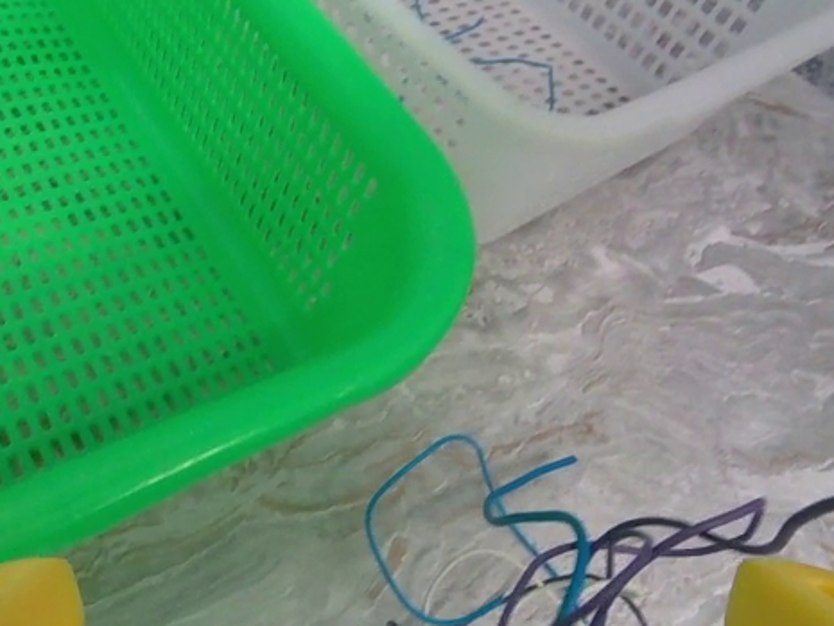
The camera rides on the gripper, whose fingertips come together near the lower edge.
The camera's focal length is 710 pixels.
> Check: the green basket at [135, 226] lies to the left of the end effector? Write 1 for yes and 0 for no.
1
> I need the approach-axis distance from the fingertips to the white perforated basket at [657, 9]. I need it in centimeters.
38.7
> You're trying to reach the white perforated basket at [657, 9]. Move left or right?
right
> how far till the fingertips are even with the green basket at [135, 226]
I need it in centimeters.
21.3
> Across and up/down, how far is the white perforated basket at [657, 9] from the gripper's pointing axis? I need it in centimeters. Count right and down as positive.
15.0, -6.7
